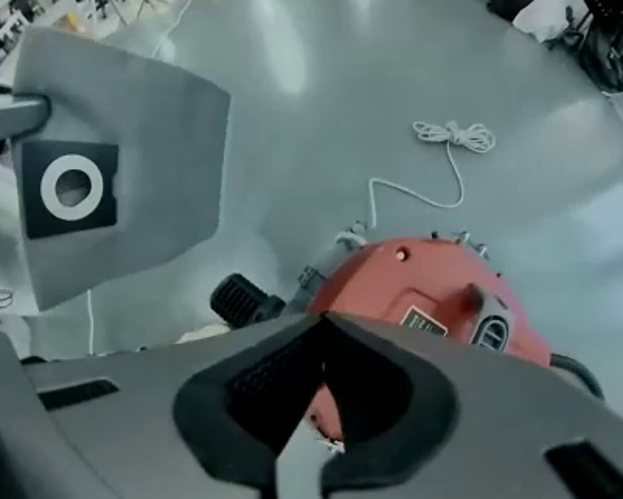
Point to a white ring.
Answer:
(70,188)

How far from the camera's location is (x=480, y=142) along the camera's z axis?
2.095 ft

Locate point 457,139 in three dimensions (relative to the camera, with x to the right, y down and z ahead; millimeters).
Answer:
(479, -342, 628)

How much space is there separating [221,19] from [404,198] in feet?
4.228

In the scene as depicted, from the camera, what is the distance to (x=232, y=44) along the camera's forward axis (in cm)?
77.2

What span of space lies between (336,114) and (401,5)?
0.938 meters

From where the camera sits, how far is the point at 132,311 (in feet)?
2.070

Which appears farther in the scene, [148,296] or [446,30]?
[446,30]

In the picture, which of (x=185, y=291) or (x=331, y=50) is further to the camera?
(x=331, y=50)

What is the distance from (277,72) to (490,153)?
2.762 feet

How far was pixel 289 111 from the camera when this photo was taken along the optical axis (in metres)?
0.693

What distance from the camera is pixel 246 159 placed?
0.672 metres

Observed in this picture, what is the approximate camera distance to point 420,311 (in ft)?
0.626

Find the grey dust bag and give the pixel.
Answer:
[139,146]

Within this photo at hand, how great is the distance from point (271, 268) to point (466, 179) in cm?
65.0

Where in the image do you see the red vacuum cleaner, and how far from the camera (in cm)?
[428,291], 19.1 cm

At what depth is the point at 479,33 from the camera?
739 millimetres

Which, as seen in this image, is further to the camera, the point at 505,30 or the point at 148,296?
the point at 505,30

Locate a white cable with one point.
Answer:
[454,132]

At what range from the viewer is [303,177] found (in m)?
0.655

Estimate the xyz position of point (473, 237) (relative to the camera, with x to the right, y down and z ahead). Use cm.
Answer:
(47.2, -2.0, 61.1)
